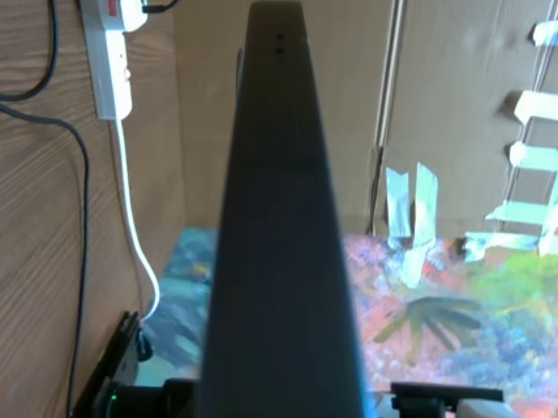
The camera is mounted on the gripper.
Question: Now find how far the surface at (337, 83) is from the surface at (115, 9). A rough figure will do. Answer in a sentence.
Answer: The segment joining the surface at (115, 9) and the surface at (337, 83) has a length of 535 millimetres.

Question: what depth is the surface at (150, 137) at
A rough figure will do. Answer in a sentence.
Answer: Measured from the camera, the surface at (150, 137) is 703 millimetres away.

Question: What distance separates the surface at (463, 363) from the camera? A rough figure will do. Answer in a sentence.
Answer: The surface at (463, 363) sits 1185 millimetres from the camera.

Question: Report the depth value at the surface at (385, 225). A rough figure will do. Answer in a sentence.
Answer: From the viewpoint of this photo, the surface at (385, 225) is 1012 millimetres away.

